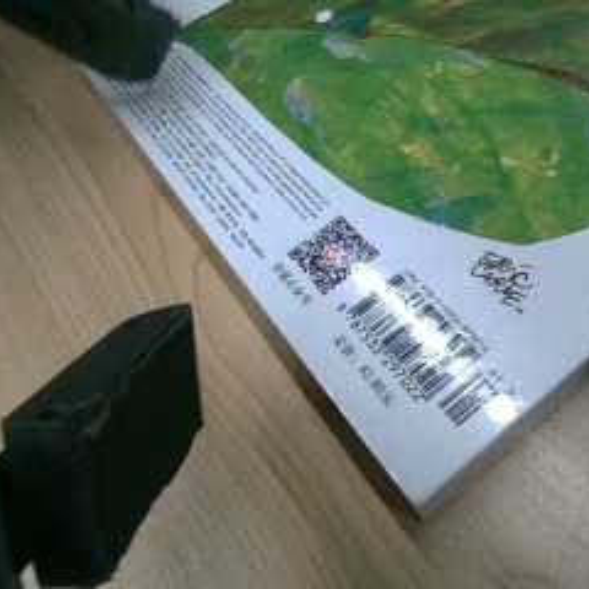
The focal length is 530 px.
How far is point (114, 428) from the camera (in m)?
0.06
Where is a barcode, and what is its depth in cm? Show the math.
Position in the image: (413, 332)
Edges: (378, 292), (477, 408)
Apparent size = √((477 − 378)² + (408 − 292)²) = 153 px
Actual size ≈ 2.6 cm
Depth = focal length × actual size ÷ apparent size = 530 × 2.6 ÷ 153 = 9.0 cm
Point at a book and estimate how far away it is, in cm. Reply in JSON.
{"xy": [465, 170], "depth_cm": 10.3}
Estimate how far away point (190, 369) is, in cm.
8.5
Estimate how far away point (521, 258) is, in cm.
9.1
